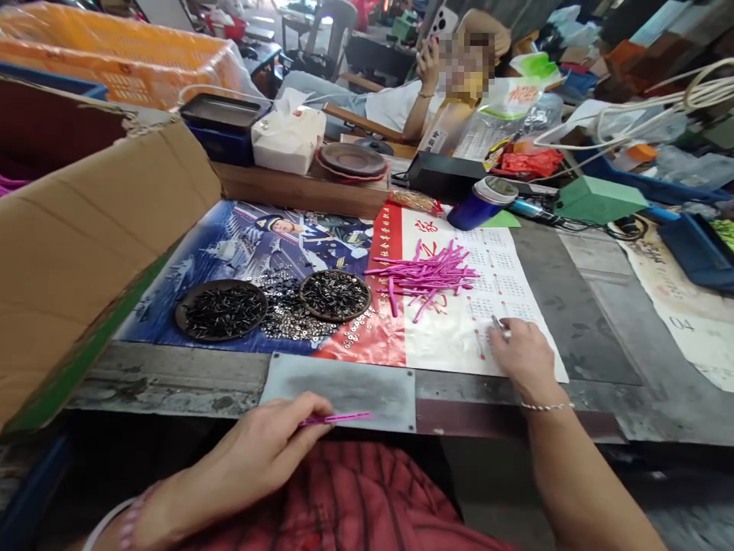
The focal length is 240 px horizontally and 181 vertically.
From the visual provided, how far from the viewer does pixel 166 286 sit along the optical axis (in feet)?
1.094

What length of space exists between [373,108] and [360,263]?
1.240 meters

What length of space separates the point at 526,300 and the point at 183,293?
61.2 cm

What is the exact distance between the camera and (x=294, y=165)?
387 mm

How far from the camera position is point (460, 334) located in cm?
41.7

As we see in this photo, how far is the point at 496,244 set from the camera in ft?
1.921

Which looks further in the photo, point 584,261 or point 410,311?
point 584,261

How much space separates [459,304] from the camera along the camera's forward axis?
0.457 m

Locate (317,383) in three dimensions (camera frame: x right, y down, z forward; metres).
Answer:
(-0.066, 0.186, 0.308)

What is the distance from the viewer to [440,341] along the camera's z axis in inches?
15.72

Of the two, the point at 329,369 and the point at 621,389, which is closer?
the point at 329,369

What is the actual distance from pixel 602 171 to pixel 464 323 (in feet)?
2.862

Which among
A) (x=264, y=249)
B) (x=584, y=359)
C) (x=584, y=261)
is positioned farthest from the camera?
(x=584, y=261)

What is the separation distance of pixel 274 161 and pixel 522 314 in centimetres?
56.9

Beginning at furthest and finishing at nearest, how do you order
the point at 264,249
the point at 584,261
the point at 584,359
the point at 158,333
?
the point at 584,261
the point at 584,359
the point at 264,249
the point at 158,333

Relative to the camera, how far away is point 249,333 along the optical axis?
323 mm

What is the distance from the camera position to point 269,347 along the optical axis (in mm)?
321

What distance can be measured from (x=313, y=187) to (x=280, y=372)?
1.316 ft

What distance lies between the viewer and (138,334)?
0.291 meters

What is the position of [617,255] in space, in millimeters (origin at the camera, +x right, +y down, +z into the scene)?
(641, -66, 687)

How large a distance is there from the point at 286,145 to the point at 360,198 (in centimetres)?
16.5

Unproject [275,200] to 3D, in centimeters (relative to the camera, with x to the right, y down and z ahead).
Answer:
(-18.4, -19.8, 46.7)

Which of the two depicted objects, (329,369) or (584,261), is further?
(584,261)
